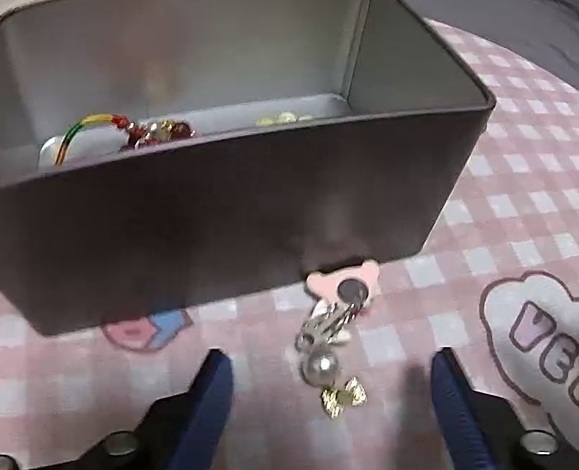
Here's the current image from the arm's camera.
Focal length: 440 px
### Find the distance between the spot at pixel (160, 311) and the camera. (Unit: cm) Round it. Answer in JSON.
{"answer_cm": 13}

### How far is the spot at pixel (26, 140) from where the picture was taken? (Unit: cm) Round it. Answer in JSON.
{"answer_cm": 15}

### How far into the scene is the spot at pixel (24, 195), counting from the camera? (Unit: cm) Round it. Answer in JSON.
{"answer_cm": 8}

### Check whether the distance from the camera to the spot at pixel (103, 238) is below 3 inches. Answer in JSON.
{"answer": false}

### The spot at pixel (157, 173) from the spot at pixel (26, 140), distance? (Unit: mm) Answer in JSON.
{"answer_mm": 100}

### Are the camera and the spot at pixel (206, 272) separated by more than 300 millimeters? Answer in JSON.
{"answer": false}

